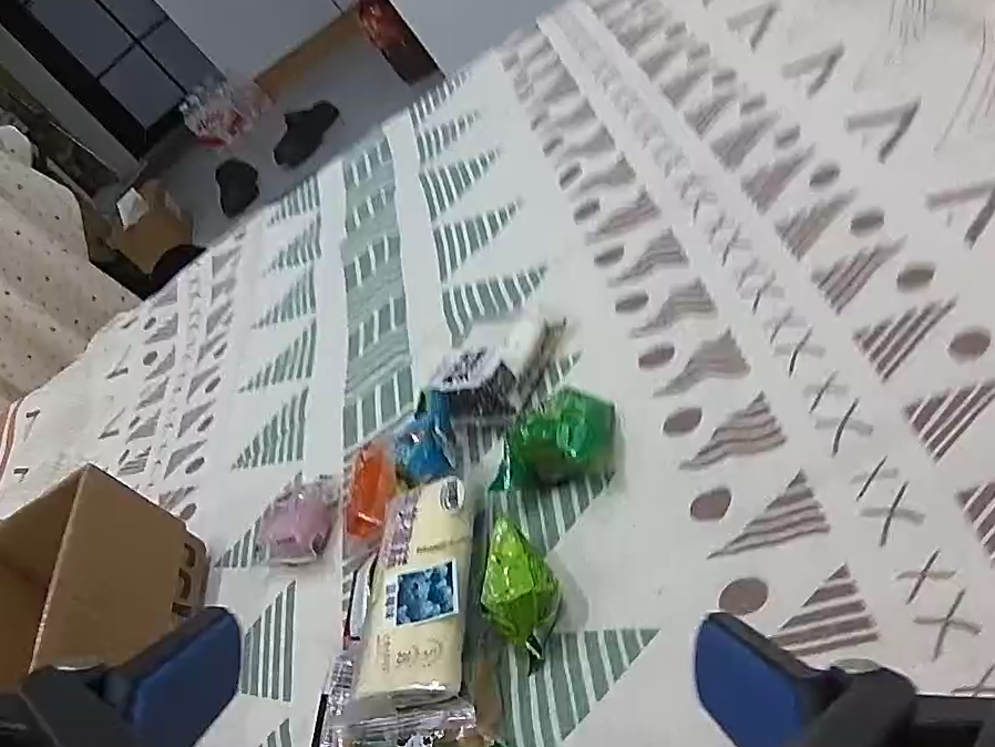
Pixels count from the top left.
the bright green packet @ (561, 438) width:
4.8 cm
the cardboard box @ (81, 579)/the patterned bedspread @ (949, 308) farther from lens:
The cardboard box
